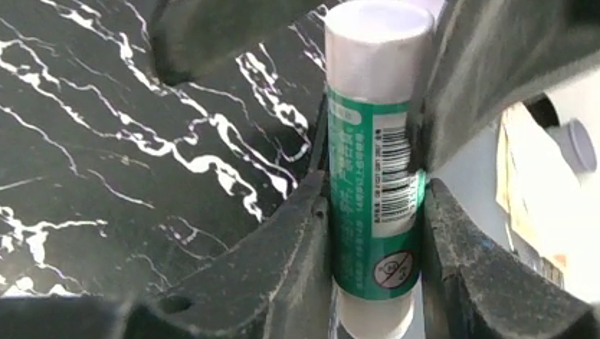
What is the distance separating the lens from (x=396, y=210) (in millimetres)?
120

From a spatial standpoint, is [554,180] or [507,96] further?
[554,180]

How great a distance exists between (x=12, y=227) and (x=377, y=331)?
12.51 inches

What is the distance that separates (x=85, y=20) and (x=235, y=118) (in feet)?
0.478

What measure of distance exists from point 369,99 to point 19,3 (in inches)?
15.83

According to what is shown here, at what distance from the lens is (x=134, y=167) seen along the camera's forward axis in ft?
1.534

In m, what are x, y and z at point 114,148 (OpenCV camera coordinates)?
(-0.129, -0.016, 0.460)

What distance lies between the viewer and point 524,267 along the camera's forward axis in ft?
0.276

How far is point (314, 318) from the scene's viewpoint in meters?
0.109

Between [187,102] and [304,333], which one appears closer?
[304,333]

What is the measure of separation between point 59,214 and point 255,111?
8.24 inches

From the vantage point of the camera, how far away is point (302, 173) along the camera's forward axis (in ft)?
1.978

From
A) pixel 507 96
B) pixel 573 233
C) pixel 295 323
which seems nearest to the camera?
pixel 295 323

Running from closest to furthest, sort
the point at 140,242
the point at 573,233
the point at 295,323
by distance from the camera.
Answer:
the point at 295,323 → the point at 140,242 → the point at 573,233

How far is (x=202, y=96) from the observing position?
536mm

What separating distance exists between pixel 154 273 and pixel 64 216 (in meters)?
0.074

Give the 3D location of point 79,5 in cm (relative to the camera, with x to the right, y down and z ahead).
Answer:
(-16.0, -12.2, 47.3)

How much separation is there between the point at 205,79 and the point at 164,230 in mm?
141

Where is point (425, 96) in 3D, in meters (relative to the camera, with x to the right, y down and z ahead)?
(0.019, -0.011, 0.091)

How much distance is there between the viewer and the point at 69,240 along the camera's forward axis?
0.418 metres

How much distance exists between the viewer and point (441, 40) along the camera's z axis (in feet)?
0.294

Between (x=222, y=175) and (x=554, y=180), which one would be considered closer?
(x=222, y=175)

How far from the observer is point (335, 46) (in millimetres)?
105
